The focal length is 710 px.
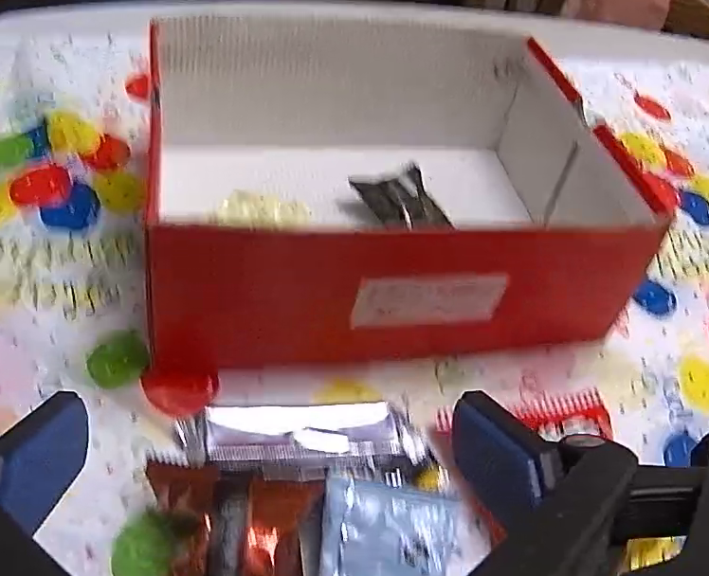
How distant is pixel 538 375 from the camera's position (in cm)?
41.3

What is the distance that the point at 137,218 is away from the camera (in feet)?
1.46

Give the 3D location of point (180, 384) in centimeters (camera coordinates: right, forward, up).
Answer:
(-9.1, 36.7, -5.2)

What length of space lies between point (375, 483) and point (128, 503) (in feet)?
0.38

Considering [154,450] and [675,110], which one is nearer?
[154,450]

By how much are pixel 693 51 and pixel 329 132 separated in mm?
594

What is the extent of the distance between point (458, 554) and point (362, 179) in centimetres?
25.5

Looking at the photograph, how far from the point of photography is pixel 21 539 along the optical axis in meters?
0.07

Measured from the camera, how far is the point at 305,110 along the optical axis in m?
0.51

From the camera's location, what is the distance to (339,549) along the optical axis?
11.54 inches

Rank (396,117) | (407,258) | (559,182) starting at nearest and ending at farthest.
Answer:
(407,258) → (559,182) → (396,117)

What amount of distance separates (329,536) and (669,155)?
50.5 centimetres

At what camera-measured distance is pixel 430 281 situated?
1.150ft

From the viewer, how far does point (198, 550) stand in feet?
0.85

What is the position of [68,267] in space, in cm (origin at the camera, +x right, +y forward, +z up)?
(-17.3, 40.7, 1.1)

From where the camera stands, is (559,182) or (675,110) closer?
(559,182)

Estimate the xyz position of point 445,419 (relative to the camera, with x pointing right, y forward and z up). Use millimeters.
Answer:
(49, 374, -70)

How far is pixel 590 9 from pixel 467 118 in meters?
0.62

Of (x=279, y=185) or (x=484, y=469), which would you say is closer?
(x=484, y=469)

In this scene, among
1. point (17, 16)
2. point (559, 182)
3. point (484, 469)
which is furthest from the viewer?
point (17, 16)

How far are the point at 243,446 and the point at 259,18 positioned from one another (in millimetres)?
284

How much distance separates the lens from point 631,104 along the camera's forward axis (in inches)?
26.78

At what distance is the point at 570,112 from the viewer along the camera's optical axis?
17.77 inches
